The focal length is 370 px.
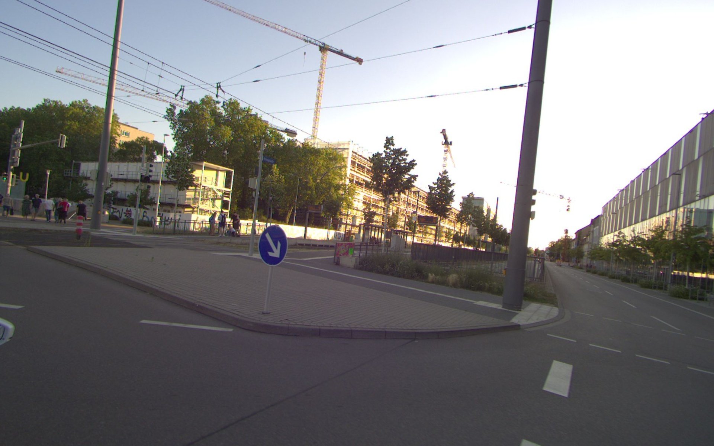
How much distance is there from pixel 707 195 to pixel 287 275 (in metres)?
44.5

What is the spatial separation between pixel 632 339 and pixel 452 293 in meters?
4.89

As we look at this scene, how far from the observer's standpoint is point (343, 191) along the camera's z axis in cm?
7126

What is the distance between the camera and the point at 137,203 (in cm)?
4691

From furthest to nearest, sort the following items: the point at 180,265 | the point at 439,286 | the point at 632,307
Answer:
the point at 632,307 > the point at 439,286 > the point at 180,265

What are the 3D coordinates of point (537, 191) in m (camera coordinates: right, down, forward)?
(4.87, -1.10, 9.99)

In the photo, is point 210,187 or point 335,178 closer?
point 210,187

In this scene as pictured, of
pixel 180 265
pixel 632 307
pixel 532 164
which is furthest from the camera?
pixel 632 307

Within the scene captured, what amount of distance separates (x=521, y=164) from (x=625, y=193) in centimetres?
8176

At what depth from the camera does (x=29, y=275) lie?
257 inches

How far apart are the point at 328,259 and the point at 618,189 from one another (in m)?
81.5

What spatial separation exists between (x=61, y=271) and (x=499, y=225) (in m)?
62.7

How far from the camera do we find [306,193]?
6378 centimetres

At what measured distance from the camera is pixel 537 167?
966 centimetres

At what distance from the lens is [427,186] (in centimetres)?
2672

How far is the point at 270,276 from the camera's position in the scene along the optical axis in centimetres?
914

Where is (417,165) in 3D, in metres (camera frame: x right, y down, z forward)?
(2.90, -3.21, 18.05)

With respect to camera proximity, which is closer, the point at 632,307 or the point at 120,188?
the point at 632,307

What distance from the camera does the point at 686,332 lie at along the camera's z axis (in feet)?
33.9

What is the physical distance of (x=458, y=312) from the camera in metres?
7.80

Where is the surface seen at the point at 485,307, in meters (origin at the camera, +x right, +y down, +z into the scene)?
(3.32, 1.87, 9.61)

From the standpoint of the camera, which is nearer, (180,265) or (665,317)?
(180,265)

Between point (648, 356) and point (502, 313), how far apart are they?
9.50 feet
